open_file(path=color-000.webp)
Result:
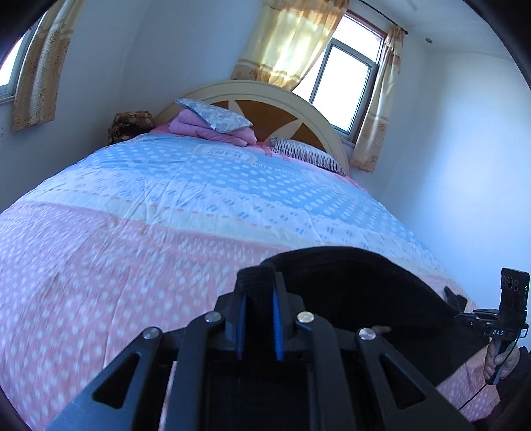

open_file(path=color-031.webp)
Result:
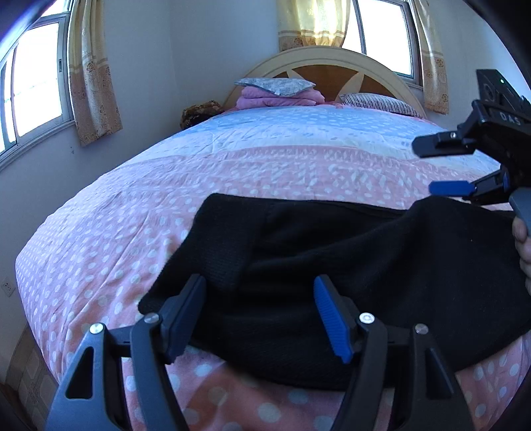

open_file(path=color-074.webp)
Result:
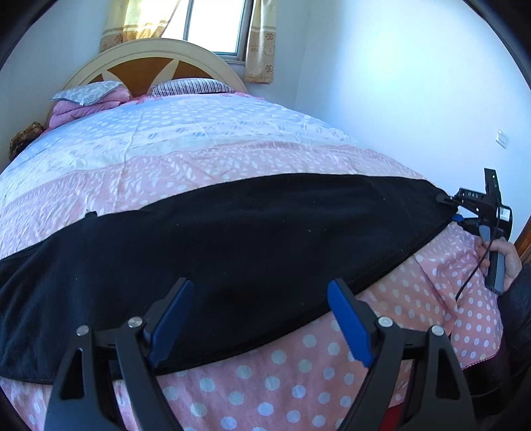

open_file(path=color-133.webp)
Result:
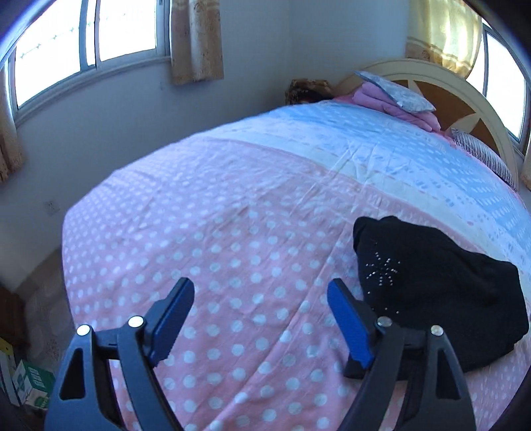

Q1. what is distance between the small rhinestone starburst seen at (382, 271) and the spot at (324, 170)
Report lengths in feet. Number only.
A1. 0.7

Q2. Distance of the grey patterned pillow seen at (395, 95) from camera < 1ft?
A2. nope

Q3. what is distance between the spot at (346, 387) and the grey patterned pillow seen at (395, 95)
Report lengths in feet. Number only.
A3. 4.2

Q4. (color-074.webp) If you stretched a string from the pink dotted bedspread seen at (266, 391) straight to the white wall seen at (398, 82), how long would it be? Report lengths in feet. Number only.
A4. 5.7

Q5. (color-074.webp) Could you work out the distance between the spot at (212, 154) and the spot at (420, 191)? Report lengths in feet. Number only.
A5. 1.3

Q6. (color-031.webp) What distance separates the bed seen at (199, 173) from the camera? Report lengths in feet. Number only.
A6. 0.9

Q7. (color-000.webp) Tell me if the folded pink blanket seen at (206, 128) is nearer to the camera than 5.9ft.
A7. yep

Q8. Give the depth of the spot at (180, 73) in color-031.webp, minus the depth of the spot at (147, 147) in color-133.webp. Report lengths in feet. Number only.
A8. 1.7

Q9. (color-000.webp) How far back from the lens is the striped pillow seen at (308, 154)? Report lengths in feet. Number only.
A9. 4.8

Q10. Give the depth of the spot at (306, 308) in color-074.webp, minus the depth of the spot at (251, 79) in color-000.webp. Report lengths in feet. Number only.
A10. -4.1

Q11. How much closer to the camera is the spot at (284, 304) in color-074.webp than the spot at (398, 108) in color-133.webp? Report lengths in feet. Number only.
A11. 2.2

